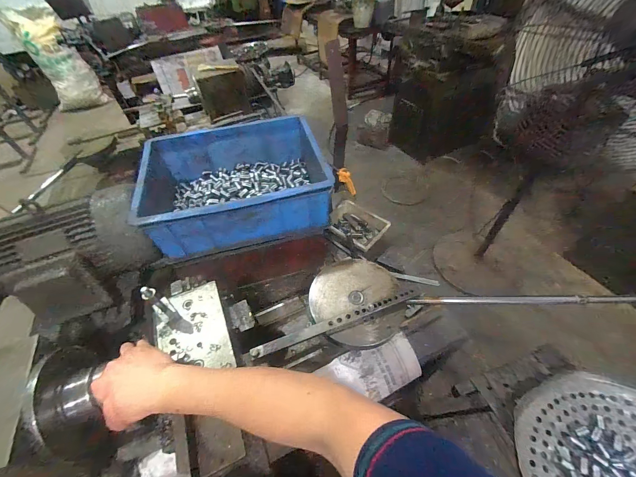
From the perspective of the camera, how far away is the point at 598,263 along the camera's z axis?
1427 millimetres

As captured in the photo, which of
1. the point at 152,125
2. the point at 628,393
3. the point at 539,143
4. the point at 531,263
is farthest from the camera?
the point at 531,263

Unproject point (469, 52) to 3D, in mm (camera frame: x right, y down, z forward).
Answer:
(924, -1137, 1674)

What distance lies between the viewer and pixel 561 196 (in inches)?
58.40

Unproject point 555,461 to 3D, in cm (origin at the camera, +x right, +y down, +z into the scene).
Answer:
(43.2, 40.6, 49.7)

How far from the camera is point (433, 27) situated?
6.065 feet

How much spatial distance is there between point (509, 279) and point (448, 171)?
2.658 feet

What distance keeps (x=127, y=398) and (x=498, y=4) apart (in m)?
2.234

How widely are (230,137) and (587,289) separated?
1912 millimetres

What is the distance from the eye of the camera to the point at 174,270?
647mm

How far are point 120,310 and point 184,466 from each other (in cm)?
40.4

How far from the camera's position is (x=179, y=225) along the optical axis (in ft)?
1.821

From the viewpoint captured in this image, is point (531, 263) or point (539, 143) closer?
point (539, 143)

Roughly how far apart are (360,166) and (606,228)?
1.536m

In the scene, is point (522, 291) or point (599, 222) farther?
point (522, 291)

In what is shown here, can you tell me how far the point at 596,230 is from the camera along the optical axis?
1.378m

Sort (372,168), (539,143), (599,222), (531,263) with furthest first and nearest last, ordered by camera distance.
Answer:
(372,168) > (531,263) > (539,143) > (599,222)

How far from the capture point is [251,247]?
672 millimetres

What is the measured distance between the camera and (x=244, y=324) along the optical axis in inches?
21.12

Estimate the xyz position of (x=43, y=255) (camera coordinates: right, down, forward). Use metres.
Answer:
(-0.557, 0.034, 0.555)

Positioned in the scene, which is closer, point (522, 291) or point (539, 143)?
point (539, 143)

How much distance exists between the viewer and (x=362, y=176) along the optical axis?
2.306 m

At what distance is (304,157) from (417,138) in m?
1.535
